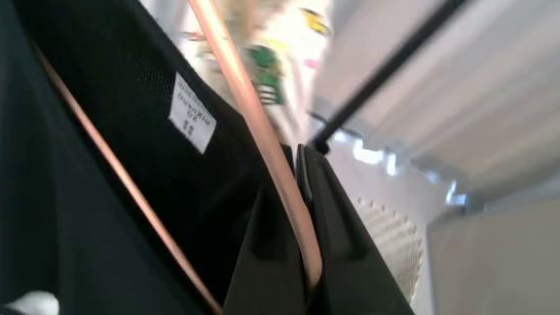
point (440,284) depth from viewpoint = 1.37 meters
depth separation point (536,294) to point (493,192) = 0.52 meters
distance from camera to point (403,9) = 1.11 meters
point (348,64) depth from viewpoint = 1.32 meters
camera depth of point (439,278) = 1.39 meters
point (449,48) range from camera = 1.19 meters
